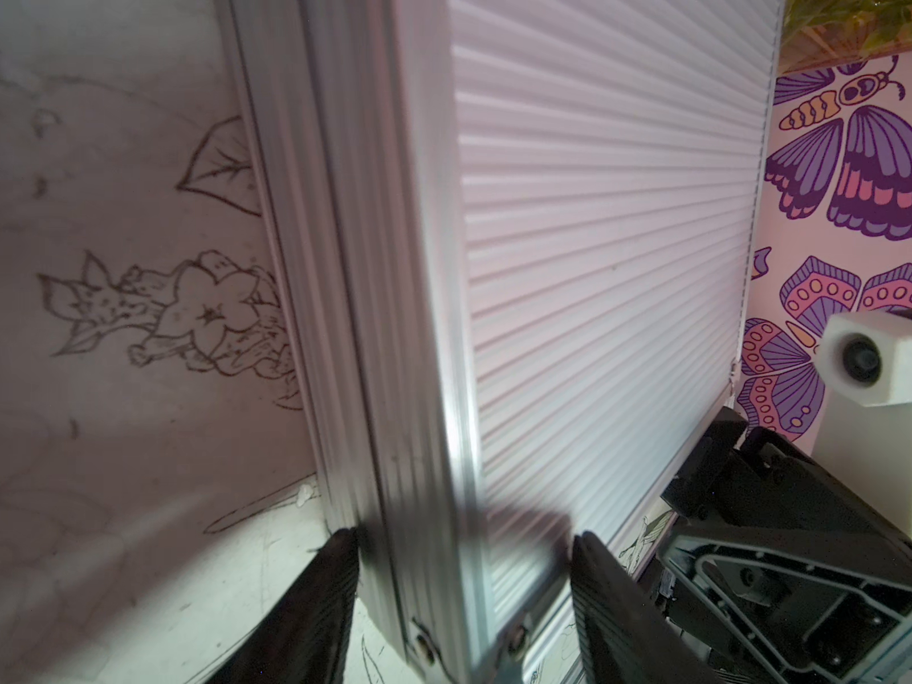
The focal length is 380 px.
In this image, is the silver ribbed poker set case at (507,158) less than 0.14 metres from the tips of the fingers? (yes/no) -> Yes
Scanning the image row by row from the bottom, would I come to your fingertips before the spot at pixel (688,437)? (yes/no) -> Yes
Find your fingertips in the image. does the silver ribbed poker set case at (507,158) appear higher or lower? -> Higher
